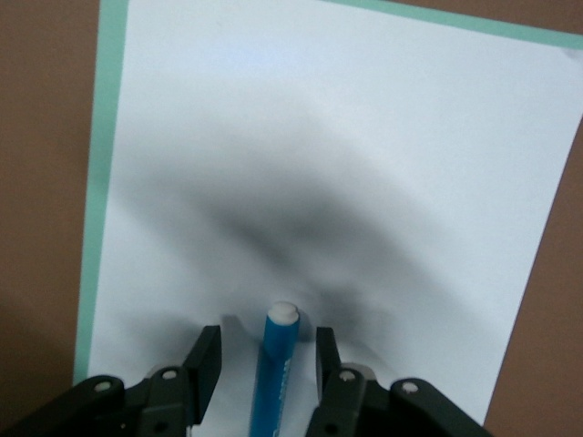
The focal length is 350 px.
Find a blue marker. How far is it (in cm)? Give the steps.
Location: (276, 364)
Opposite edges: (257, 367), (287, 373)
Apparent size = √((287 - 257)² + (373 - 367)²) = 31 px
True size ≈ 1.5 cm
Depth = focal length · true size / apparent size = 350 · 1.5 / 31 = 16.9 cm
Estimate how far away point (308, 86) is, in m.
0.162
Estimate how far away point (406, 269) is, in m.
0.174
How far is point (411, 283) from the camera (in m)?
0.175
